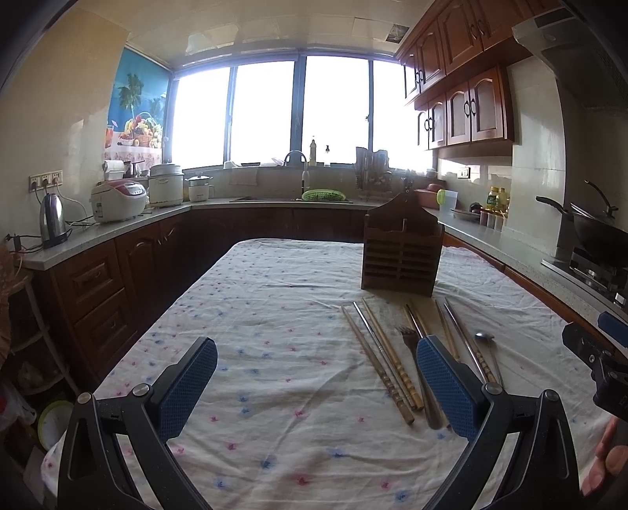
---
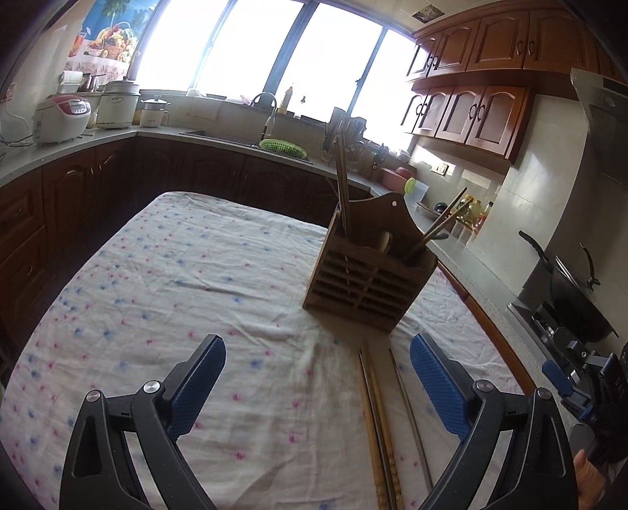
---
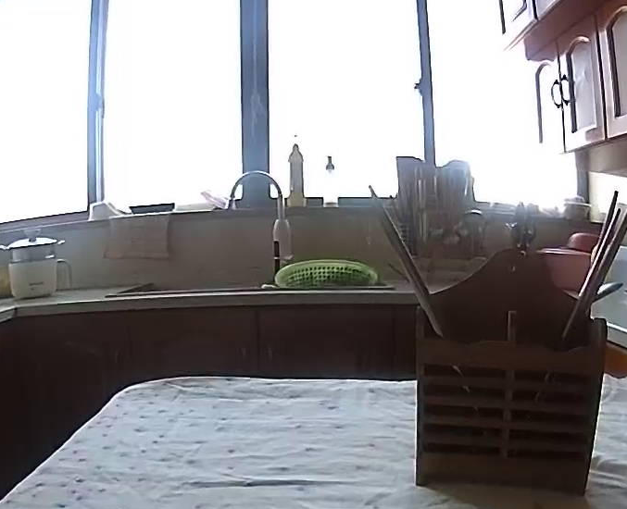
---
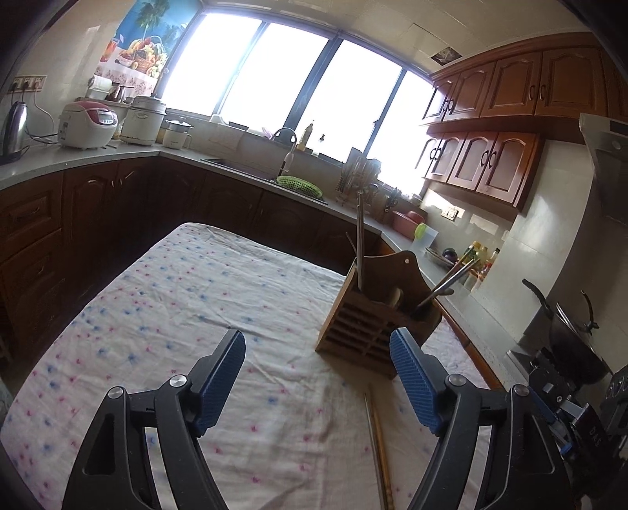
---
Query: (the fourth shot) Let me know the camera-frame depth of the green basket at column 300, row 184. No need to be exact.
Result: Approx. 1565mm.
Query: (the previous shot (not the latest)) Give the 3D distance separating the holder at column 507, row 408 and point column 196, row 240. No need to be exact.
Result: Approx. 1904mm.
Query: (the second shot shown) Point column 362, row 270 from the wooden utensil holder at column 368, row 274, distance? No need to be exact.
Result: Approx. 12mm.
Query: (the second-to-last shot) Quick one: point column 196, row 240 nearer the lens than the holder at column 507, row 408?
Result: No.
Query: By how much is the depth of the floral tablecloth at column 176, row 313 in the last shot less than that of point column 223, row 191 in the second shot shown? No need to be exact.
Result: 1050mm.
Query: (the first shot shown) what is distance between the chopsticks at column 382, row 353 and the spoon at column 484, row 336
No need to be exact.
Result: Approx. 202mm.
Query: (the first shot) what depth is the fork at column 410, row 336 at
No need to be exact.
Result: Approx. 359mm.
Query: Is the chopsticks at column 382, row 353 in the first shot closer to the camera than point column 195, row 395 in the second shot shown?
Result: No.
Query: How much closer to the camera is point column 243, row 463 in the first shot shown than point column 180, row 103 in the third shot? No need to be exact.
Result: 2464mm.
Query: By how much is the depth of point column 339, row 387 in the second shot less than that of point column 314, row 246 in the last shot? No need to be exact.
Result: 1323mm.
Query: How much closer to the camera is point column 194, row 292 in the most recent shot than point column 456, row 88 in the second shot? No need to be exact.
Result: 857mm.
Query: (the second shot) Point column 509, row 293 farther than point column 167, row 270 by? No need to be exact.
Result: Approx. 425mm.
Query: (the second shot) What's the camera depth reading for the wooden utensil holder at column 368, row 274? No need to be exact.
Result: Approx. 345mm.
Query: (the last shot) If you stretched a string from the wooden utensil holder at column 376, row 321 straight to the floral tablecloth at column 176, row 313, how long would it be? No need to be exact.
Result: Approx. 305mm.
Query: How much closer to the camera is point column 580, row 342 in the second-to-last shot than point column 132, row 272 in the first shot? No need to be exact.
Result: 375mm.
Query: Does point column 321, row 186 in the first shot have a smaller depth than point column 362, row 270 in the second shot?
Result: No.
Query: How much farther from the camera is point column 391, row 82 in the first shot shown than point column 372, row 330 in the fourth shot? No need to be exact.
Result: 1280mm.
